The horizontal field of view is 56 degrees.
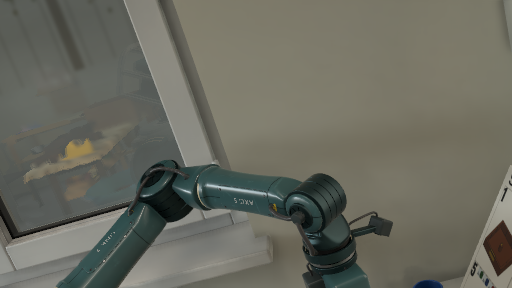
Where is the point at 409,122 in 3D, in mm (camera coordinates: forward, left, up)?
(872, -277, 39)

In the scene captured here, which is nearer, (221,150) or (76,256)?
(221,150)

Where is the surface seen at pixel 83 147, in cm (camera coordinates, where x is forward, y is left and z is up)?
(278.6, 99.5, -2.0)

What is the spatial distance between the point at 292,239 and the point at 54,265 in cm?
55.0

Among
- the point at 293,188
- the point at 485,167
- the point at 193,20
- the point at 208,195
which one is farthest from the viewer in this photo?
the point at 485,167

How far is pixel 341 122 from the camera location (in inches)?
34.51

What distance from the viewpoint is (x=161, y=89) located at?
93.6 cm

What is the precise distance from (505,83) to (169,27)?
61.7 cm

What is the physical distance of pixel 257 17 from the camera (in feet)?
2.715

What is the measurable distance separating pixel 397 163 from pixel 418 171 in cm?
4.3

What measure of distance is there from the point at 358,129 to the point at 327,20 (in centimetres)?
20.3

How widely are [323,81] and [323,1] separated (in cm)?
13.6

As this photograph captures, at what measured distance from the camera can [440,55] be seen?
32.86 inches

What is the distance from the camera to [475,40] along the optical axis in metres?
0.825

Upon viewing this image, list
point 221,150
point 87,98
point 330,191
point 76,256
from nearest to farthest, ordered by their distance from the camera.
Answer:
point 330,191 → point 221,150 → point 76,256 → point 87,98

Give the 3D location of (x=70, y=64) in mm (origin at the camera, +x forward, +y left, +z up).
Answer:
(2645, 1016, 435)

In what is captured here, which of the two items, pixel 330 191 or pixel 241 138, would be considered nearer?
pixel 330 191

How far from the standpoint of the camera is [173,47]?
0.912 meters

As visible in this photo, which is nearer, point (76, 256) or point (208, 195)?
point (208, 195)

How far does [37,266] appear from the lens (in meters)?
1.090

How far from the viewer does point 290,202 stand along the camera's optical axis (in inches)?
23.72

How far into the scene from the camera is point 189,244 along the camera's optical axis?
1.018 m

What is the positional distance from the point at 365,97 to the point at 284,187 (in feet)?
1.016
